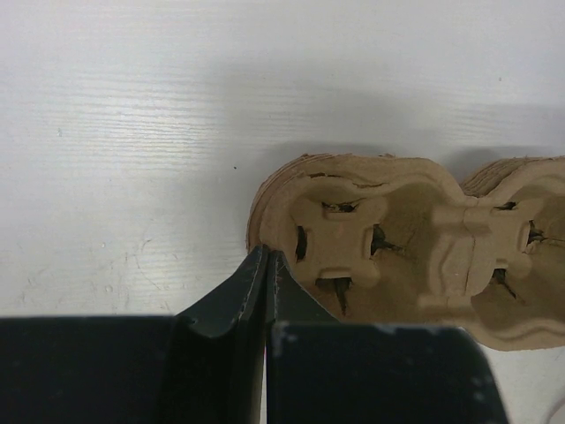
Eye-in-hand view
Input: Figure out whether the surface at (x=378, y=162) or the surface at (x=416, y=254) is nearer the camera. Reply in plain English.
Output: Between the surface at (x=416, y=254) and the surface at (x=378, y=162), the one more in the foreground is the surface at (x=378, y=162).
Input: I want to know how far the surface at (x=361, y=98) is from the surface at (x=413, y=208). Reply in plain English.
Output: Taking depth into account, the surface at (x=361, y=98) and the surface at (x=413, y=208) are 2.9 in apart.
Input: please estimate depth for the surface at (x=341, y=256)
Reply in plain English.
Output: The camera sees the surface at (x=341, y=256) at a depth of 7.9 in.
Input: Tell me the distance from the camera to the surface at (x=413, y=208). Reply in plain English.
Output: The camera sees the surface at (x=413, y=208) at a depth of 7.2 in.
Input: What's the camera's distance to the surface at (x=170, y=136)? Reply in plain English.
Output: The z-distance from the camera to the surface at (x=170, y=136) is 7.8 in.
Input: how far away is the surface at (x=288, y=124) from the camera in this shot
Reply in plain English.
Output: From the viewpoint of this photo, the surface at (x=288, y=124) is 8.1 in away.
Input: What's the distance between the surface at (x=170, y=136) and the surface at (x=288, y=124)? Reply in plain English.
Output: The distance from the surface at (x=170, y=136) to the surface at (x=288, y=124) is 2.7 in.
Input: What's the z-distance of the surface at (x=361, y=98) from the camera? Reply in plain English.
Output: Relative to the camera, the surface at (x=361, y=98) sits at a depth of 8.1 in.
